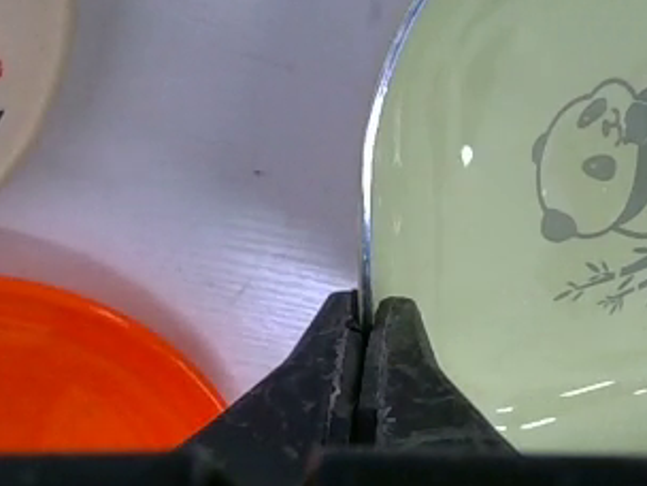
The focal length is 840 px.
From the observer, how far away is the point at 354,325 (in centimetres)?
12.7

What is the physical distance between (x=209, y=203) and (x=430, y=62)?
0.084 m

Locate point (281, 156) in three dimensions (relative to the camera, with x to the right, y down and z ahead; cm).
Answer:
(-1.1, -2.3, 22.2)

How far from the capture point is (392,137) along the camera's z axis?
0.157 meters

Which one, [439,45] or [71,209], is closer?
[439,45]

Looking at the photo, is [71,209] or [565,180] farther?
[71,209]

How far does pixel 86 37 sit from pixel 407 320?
0.122 m

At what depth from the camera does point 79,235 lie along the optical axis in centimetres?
22.1

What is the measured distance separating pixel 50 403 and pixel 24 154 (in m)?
0.068

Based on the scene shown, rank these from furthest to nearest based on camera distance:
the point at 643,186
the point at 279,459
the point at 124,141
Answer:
the point at 124,141
the point at 643,186
the point at 279,459

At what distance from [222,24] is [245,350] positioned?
88mm

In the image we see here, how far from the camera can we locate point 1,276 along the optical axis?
22.1 cm

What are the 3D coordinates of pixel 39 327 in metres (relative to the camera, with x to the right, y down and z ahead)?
(-0.070, 0.021, 0.216)

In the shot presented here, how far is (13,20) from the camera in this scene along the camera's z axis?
19.6 centimetres

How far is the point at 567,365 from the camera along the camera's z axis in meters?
0.191

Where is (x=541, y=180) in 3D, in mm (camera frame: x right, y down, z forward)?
(47, -13, 175)

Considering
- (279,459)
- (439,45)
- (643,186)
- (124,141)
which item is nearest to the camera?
(279,459)

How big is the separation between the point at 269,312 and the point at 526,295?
79 mm

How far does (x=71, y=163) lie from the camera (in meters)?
0.215

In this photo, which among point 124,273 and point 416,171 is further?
point 124,273

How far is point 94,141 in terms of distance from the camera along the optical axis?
21.5 cm

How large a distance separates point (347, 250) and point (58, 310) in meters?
0.076

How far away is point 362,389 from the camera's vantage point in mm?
102
